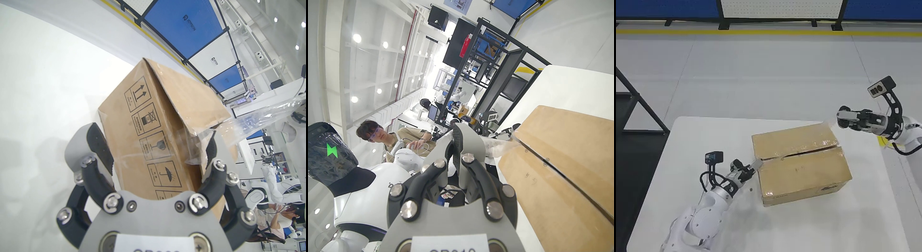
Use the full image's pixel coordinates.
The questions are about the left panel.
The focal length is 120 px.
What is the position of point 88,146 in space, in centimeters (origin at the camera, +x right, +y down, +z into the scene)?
(-5.1, 1.5, 8.4)

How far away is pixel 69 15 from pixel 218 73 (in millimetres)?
3752

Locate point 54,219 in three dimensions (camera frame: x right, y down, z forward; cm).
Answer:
(-14.5, 13.5, 14.8)

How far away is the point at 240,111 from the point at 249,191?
4.82 metres

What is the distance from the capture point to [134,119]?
6.71 inches

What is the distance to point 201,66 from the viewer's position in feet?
10.23

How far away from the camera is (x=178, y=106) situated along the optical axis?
0.14 m

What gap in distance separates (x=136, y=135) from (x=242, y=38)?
6269 millimetres

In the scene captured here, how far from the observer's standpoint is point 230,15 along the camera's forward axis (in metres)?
3.87

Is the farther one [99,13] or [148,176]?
[99,13]

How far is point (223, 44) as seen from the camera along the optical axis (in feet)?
8.26

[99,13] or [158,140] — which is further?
[99,13]

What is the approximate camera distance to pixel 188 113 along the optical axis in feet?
0.47

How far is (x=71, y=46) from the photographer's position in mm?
246

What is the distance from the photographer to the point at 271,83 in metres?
4.12

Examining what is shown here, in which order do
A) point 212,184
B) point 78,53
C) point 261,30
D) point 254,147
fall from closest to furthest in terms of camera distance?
point 212,184 < point 78,53 < point 254,147 < point 261,30

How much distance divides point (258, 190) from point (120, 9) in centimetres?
322.6
